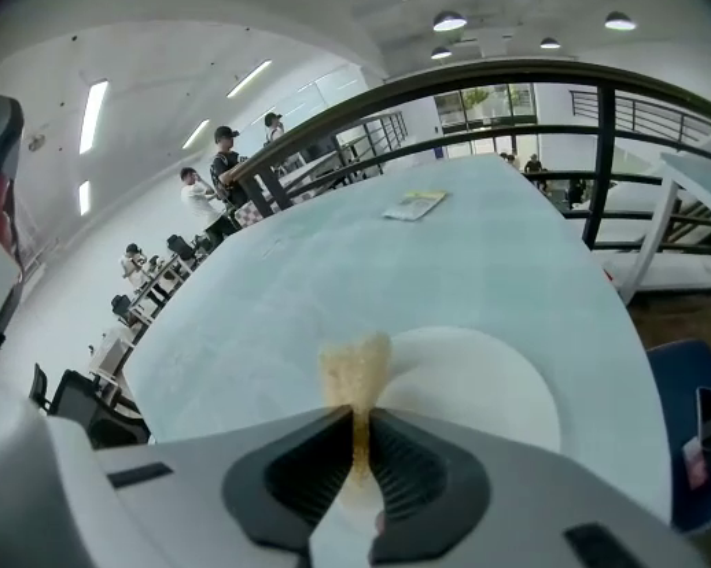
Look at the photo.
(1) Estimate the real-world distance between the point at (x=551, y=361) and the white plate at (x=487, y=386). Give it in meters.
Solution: 0.053 m.
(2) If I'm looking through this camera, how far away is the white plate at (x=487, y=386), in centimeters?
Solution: 11.4 cm.
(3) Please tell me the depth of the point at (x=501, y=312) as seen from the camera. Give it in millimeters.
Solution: 152 mm.
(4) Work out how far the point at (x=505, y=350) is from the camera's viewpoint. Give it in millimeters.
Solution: 119 mm.
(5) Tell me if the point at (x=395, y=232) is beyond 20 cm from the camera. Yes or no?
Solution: Yes.
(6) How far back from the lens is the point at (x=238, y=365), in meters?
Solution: 0.236 m.
